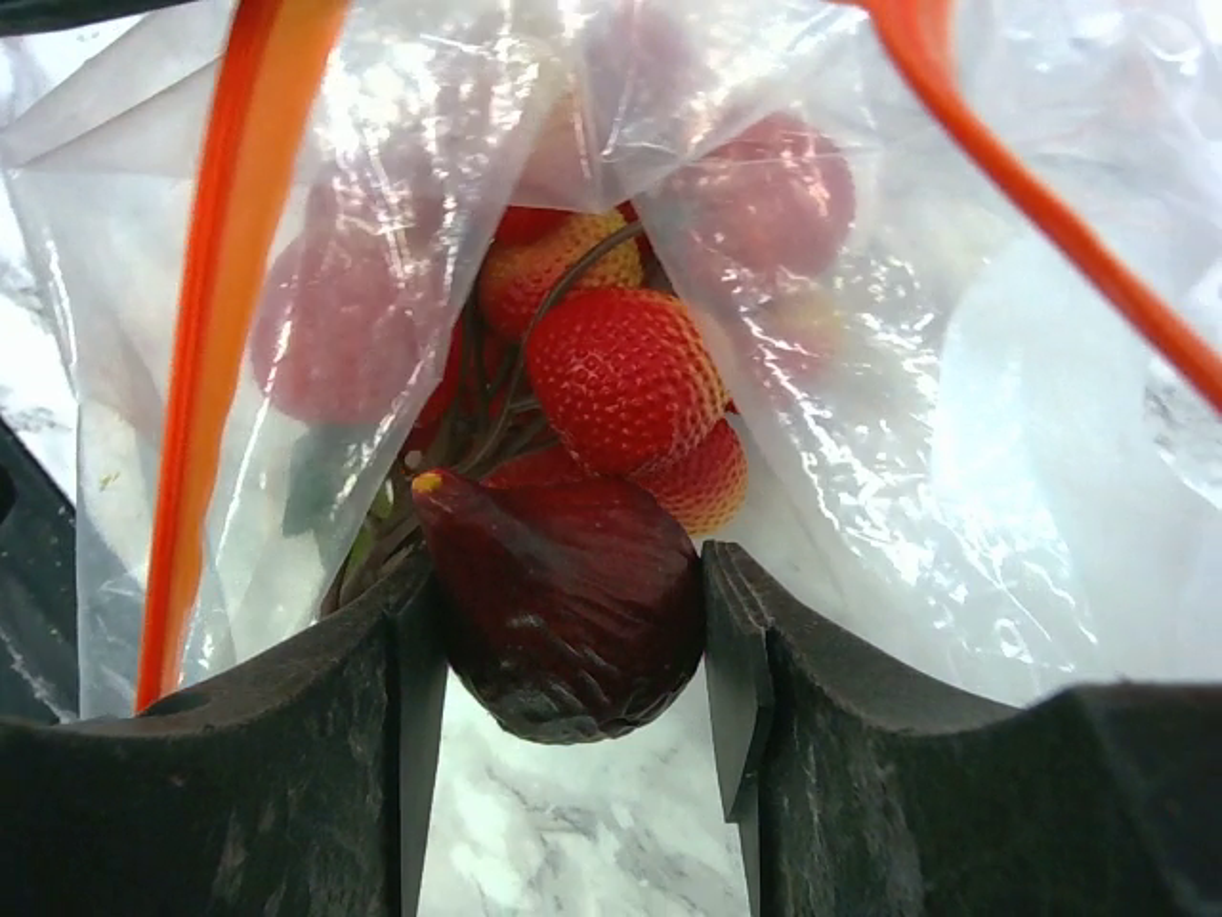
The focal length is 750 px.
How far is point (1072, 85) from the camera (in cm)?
17.8
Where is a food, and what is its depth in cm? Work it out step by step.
Pixel: (625, 383)
Edges: (581, 292), (666, 463)
Size in pixels = √((666 − 581)² + (463 − 292)²) = 191 px
Physical size ≈ 4.3 cm
Depth = focal length × physical size / size in pixels = 750 × 4.3 / 191 = 16.9 cm
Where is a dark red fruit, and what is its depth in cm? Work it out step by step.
Pixel: (575, 635)
Edges: (558, 486), (558, 742)
Size in pixels = 742 − 486 = 256 px
Physical size ≈ 4.2 cm
Depth = focal length × physical size / size in pixels = 750 × 4.2 / 256 = 12.3 cm
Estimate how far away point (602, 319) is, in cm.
16.1
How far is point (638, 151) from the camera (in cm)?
17.9
